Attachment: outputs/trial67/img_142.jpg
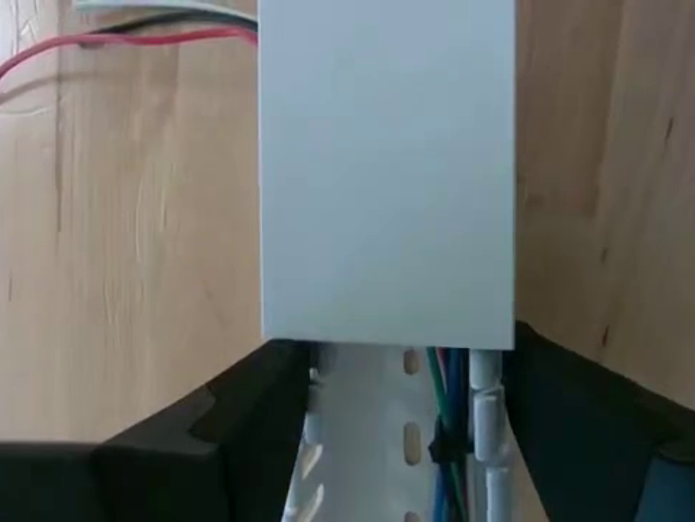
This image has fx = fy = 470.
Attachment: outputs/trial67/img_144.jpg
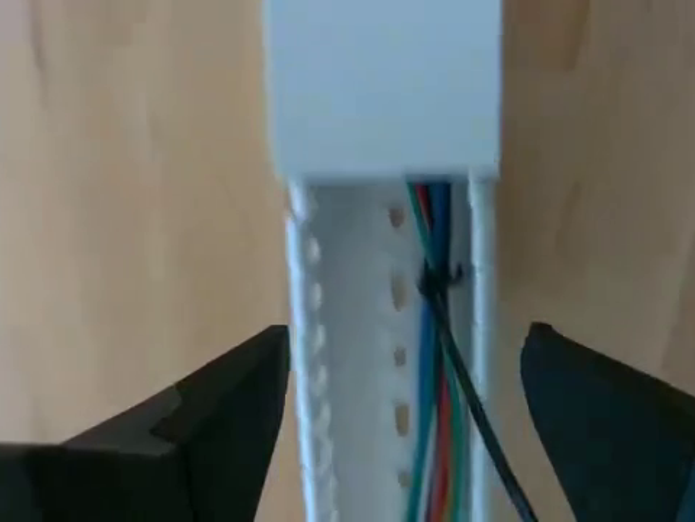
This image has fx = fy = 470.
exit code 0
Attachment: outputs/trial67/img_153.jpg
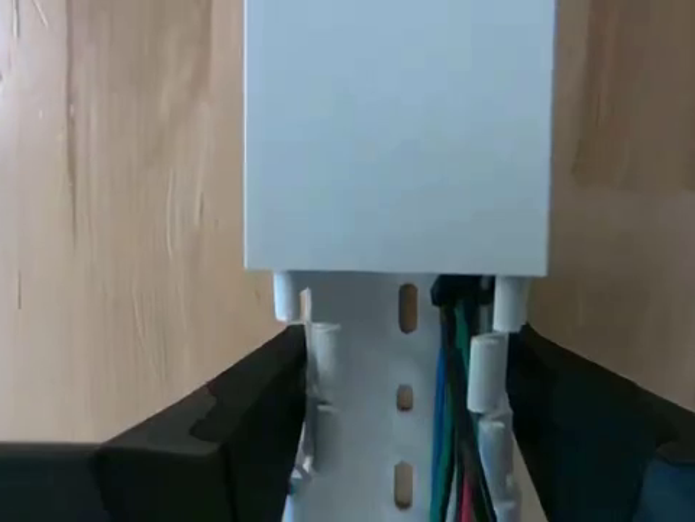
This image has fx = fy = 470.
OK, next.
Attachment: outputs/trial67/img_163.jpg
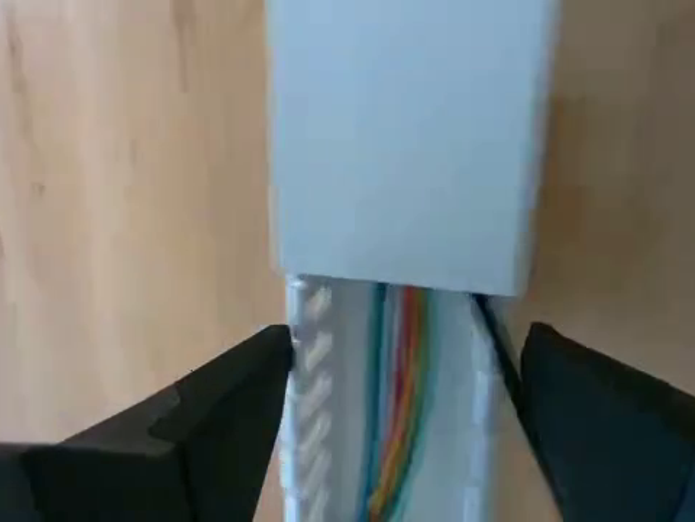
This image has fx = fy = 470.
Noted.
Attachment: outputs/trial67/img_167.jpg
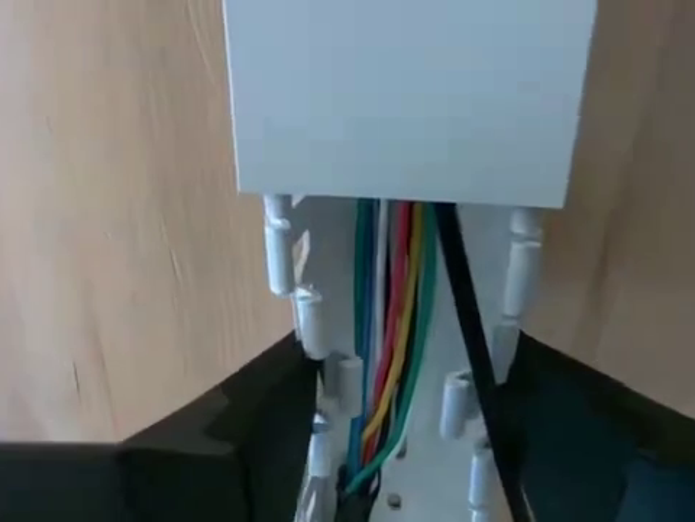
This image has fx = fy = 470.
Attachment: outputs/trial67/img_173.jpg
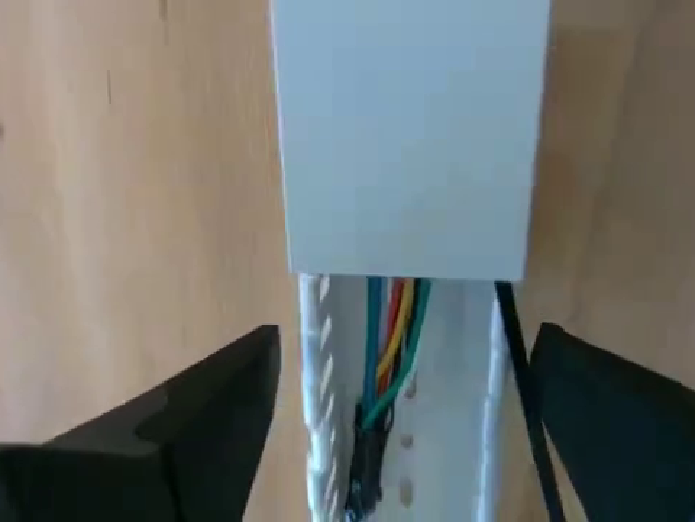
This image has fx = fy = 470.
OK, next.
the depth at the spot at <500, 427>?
Roughly 16.1 cm

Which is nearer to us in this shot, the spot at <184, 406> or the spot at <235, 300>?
The spot at <184, 406>

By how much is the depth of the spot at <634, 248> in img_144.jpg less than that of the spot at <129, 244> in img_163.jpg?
2.2 cm

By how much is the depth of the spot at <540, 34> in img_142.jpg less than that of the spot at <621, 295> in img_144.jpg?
2.3 cm

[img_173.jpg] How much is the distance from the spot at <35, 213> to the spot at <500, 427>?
Roughly 17.8 cm

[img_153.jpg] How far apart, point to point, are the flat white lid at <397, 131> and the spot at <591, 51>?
Roughly 7.0 cm

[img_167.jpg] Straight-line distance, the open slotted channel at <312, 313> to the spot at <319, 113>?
Roughly 3.6 cm

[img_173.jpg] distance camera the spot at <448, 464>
Roughly 16.9 cm

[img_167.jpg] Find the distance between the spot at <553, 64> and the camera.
Roughly 6.2 cm

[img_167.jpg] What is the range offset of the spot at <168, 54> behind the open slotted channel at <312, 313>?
Roughly 2.8 cm

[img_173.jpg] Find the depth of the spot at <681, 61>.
Roughly 11.6 cm

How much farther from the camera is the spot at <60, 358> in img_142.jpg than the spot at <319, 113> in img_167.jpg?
9.7 cm

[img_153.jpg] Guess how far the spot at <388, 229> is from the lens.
Roughly 7.5 cm

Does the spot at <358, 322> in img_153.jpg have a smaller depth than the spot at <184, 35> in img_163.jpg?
Yes

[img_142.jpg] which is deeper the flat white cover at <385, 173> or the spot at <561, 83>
The spot at <561, 83>

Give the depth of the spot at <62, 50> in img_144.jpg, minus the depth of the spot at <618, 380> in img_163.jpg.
8.0 cm

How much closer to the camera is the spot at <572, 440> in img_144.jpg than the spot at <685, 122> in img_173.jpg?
3.8 cm

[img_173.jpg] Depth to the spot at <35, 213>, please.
Roughly 16.5 cm

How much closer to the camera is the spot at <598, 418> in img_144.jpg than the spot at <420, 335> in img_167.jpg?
2.0 cm

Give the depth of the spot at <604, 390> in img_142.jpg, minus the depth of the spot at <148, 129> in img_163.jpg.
-8.0 cm

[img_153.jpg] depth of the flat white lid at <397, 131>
Roughly 7.4 cm

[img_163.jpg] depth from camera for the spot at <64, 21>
Roughly 14.8 cm

